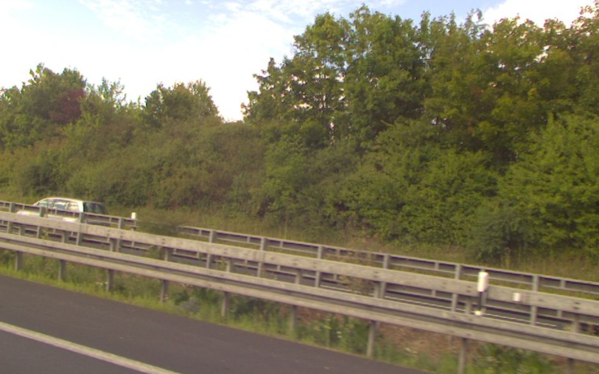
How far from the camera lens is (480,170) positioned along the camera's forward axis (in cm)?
3149

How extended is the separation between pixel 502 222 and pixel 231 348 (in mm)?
22729

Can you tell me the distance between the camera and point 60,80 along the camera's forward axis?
57.5 metres

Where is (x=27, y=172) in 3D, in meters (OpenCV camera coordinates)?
(-20.45, -1.06, 47.67)

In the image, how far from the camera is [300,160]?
35.6 metres

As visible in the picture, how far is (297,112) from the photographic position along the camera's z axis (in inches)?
1567

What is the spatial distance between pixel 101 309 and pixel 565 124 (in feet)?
86.8

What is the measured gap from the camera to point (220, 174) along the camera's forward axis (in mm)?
39244

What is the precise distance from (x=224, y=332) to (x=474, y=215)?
948 inches

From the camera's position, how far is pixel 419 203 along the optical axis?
32250mm

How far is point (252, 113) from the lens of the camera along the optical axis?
43408 mm

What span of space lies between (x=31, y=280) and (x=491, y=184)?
24.9 m

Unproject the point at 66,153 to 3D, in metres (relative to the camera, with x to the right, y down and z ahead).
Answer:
(-18.16, -2.47, 49.56)

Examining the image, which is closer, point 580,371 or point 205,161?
point 580,371

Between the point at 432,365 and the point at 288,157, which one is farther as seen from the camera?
the point at 288,157

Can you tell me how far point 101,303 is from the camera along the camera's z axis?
33.8 ft

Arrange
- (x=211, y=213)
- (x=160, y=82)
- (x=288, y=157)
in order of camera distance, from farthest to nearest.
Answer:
1. (x=160, y=82)
2. (x=211, y=213)
3. (x=288, y=157)

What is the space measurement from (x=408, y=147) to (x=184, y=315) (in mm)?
25542

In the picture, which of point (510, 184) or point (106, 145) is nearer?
point (510, 184)

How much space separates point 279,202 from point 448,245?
9.39 metres

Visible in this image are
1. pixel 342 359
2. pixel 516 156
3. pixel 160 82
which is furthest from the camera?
pixel 160 82

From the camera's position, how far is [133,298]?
37.6 feet

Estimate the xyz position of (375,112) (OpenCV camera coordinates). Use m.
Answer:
(4.05, -3.83, 35.88)
